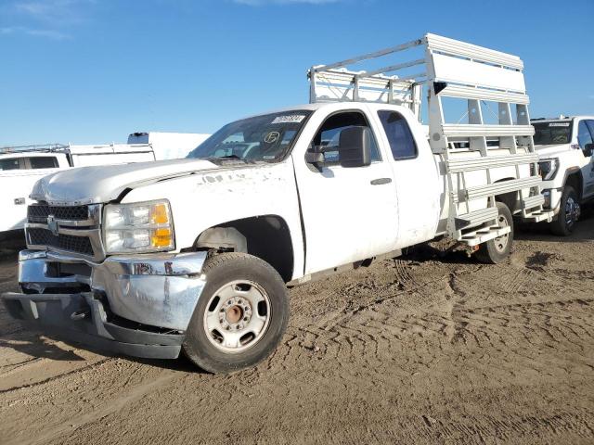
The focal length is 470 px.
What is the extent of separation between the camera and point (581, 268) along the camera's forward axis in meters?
6.04

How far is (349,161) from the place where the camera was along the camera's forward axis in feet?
13.0

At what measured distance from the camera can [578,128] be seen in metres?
8.95

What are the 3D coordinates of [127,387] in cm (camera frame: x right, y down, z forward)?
(-120, 117, 336)

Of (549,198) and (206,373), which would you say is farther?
(549,198)

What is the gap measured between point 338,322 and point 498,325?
143cm

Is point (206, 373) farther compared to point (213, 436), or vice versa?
point (206, 373)

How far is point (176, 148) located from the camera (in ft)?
60.4

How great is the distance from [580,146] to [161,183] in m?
8.45

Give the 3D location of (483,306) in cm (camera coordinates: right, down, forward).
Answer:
(187, 85, 478)

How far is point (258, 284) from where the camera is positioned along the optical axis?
3.46 m

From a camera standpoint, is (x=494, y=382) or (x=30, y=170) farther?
(x=30, y=170)

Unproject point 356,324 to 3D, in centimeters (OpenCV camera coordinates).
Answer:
(55, 94, 438)

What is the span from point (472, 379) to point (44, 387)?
3017 mm

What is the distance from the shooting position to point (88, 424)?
2910 mm

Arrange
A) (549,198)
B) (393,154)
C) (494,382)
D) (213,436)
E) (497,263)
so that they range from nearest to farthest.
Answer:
1. (213,436)
2. (494,382)
3. (393,154)
4. (497,263)
5. (549,198)

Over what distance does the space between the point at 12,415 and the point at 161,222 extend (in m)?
1.55

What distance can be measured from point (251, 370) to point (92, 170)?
6.38 ft

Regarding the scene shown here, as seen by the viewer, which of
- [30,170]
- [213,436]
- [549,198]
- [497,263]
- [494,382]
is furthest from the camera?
[30,170]

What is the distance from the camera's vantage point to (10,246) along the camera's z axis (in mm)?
9609

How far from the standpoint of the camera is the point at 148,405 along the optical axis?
3.09 meters

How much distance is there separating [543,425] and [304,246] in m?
2.04

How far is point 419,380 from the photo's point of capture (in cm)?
329
